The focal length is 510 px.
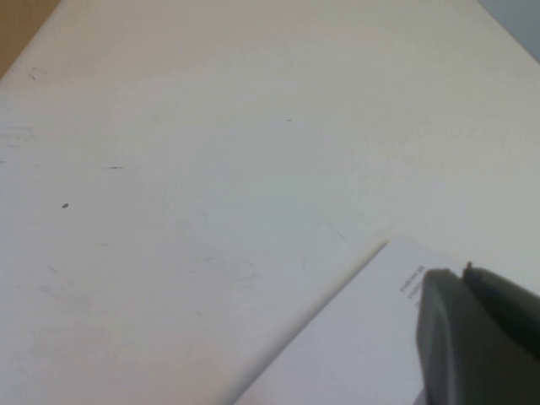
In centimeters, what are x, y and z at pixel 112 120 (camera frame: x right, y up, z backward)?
(-11.2, 6.6, -38.1)

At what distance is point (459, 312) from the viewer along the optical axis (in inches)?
3.63

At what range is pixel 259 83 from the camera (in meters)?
0.436

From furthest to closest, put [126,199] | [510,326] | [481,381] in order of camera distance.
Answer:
1. [126,199]
2. [510,326]
3. [481,381]

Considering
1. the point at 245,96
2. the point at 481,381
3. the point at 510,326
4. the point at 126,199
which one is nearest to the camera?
the point at 481,381

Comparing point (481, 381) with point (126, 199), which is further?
point (126, 199)

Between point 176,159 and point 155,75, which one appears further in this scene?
point 155,75

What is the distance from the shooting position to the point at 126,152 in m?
0.354

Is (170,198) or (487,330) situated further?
(170,198)

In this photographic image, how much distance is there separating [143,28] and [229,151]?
0.216 metres

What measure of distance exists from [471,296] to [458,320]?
0.010 meters

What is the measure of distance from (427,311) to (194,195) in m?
0.225

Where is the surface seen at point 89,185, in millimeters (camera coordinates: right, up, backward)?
(-111, 15, -325)

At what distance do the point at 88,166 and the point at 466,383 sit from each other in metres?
0.309

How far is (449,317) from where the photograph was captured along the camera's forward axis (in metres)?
0.093

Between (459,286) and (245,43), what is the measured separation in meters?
0.429

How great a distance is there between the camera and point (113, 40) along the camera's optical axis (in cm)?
47.9

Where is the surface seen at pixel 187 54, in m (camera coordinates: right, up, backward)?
(-0.069, 0.140, -0.466)

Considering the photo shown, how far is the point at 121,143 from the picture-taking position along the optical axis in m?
0.361

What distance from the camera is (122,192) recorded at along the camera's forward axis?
0.321 m

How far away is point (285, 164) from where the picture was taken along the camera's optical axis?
353mm

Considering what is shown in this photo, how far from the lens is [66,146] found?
35.4 cm

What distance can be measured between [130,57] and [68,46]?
0.058 m
